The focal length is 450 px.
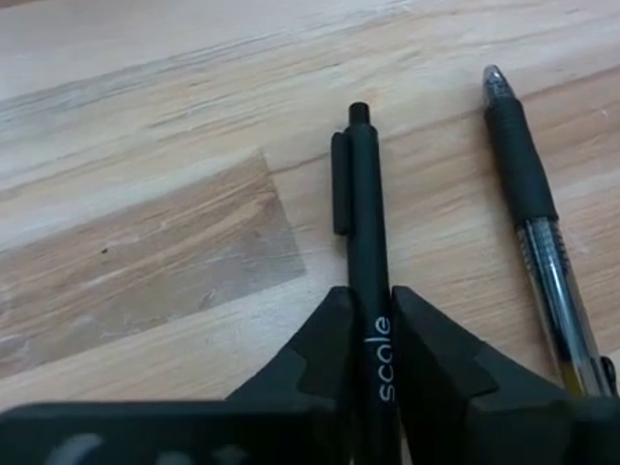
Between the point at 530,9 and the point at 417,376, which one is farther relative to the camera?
the point at 530,9

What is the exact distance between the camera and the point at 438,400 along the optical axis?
0.234ft

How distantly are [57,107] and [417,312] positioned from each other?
0.12 m

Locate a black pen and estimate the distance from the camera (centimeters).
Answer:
(361, 185), 11.3 centimeters

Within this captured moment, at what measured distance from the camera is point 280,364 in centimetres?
6.8

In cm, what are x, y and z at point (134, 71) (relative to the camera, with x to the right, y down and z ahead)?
(-5.5, -5.1, 14.4)

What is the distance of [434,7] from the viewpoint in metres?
0.15

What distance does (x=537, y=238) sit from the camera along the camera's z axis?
0.11 metres

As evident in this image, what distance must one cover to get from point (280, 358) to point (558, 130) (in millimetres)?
109

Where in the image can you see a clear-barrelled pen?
(546,256)

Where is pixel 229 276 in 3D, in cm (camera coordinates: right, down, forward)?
(-2.0, 1.1, 11.5)

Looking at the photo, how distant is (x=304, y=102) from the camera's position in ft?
0.45

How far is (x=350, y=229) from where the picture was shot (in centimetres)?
11.1

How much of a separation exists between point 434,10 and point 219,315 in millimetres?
121

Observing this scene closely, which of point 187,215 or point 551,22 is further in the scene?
point 551,22

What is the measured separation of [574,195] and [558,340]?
0.04m

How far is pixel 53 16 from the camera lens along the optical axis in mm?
155

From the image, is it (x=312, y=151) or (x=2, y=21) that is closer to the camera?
(x=312, y=151)

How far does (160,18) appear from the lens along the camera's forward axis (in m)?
0.15
